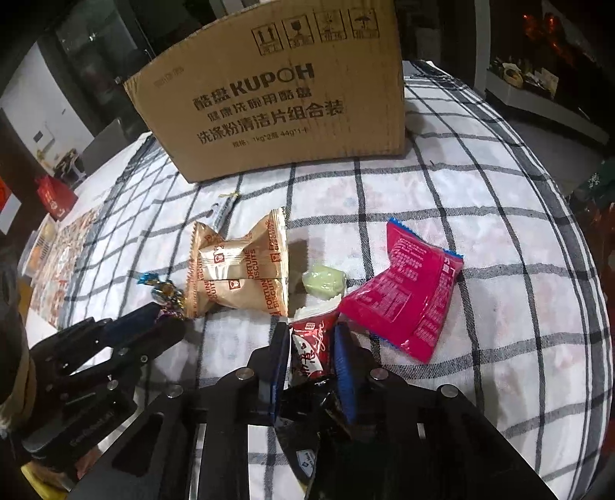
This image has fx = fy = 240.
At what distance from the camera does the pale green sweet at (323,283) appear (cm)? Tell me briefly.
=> Estimated at 14.1 centimetres.
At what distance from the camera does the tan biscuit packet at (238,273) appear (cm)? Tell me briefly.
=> Estimated at 13.1 centimetres.
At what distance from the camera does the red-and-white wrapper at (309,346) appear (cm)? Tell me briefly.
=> Estimated at 10.8 centimetres.
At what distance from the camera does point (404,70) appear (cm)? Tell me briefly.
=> Estimated at 30.9 centimetres.
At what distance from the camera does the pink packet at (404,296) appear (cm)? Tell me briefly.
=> Estimated at 11.1 centimetres.
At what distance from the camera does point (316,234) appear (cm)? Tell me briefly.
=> Estimated at 17.1 centimetres.
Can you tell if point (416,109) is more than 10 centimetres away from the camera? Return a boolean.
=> True
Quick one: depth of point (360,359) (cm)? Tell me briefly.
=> 9.0 centimetres from the camera.
